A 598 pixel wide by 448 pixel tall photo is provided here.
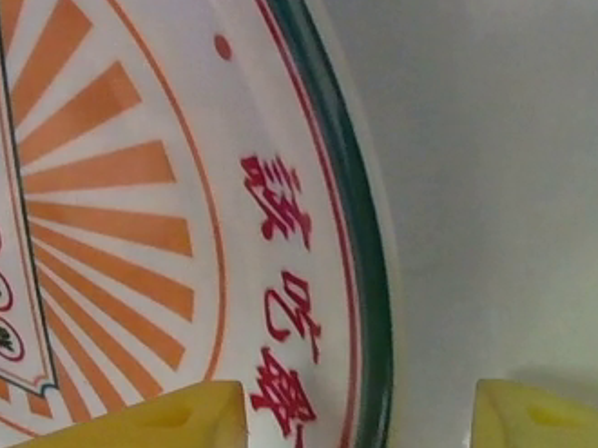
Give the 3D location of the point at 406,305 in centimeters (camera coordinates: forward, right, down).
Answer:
(10.1, 1.5, 1.1)

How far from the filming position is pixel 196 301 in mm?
112

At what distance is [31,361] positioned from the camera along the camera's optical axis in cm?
14.5

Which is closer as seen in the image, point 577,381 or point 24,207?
point 577,381

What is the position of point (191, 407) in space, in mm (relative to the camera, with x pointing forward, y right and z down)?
(85, -12, 21)

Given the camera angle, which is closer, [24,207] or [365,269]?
[365,269]

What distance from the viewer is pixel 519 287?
0.296ft

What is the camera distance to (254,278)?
0.334ft

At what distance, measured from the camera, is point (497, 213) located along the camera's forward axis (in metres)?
0.087

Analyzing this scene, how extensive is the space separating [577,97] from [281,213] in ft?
0.128

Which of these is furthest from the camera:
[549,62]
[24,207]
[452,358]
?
[24,207]

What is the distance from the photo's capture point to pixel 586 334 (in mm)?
89

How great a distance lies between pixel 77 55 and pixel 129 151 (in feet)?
0.051

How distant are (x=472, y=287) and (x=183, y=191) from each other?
0.139 feet

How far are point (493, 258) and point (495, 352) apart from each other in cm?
1.5

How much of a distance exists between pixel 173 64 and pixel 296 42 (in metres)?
0.020

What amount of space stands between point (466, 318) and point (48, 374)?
0.285 ft

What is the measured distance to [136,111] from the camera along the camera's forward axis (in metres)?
0.101

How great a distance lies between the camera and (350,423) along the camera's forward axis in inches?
3.95

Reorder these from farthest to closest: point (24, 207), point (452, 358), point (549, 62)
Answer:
point (24, 207)
point (452, 358)
point (549, 62)

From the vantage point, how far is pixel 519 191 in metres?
0.085

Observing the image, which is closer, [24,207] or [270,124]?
[270,124]

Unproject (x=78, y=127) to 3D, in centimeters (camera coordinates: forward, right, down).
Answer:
(10.9, -3.3, -1.5)
